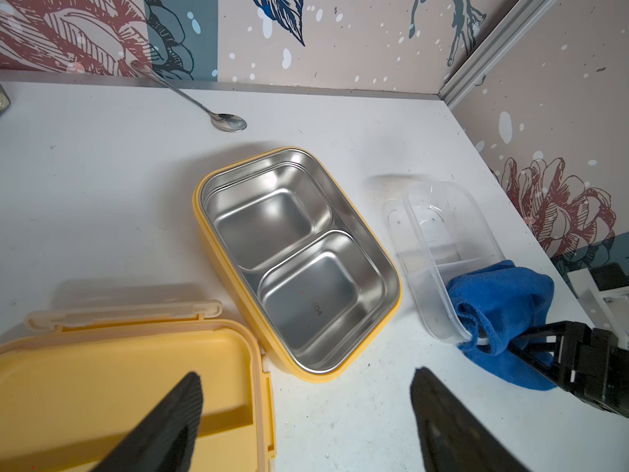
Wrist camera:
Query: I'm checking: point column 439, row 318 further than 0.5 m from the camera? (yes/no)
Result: no
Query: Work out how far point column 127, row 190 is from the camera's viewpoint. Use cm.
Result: Maybe 26.3 cm.
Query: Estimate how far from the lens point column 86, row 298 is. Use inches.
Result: Somewhere near 8.4 in.
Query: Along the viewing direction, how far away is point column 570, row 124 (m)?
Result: It's 0.527 m away.
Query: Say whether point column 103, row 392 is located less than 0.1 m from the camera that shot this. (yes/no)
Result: no
